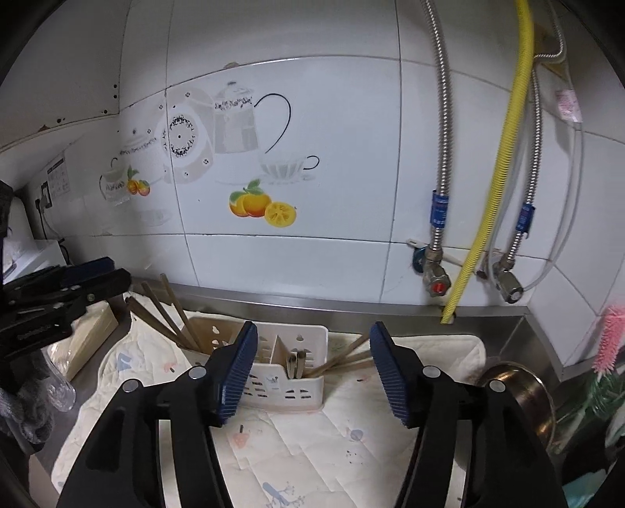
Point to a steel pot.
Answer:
[524, 399]

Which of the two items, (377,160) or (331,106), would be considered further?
(377,160)

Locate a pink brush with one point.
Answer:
(609, 340)

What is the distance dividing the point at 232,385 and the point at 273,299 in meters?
0.317

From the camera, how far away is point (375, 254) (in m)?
0.338

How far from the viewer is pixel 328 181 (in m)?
0.294

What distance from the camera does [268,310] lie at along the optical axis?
0.393 meters

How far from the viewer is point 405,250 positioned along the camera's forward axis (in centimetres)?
32.7

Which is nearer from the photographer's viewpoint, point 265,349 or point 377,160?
point 377,160

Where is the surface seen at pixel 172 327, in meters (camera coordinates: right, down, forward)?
(-0.170, 0.075, 0.250)

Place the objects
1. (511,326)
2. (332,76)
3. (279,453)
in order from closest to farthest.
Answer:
1. (332,76)
2. (279,453)
3. (511,326)

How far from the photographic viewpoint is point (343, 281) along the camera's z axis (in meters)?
0.371

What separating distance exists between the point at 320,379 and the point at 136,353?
1.298 ft

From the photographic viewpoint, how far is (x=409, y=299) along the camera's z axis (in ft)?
1.211

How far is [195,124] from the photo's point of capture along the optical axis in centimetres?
27.0

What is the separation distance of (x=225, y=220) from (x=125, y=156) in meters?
0.245

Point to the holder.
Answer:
(289, 373)

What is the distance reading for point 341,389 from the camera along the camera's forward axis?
14.17 inches

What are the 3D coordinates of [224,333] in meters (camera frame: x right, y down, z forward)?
(-0.127, 0.099, 0.323)

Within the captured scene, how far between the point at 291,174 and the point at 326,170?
45 mm
